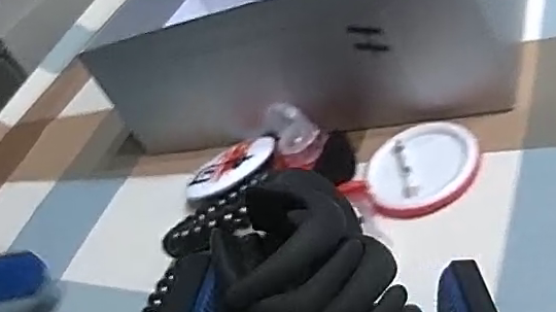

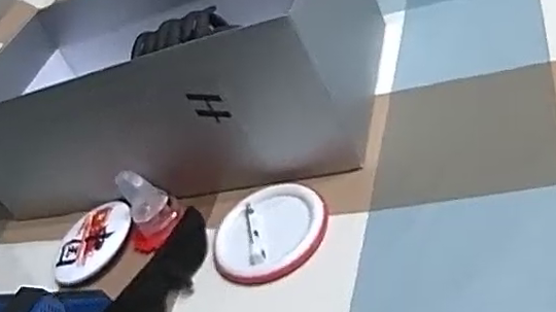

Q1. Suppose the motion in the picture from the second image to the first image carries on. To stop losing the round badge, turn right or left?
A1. right

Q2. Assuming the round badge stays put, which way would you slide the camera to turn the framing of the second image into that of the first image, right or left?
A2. left

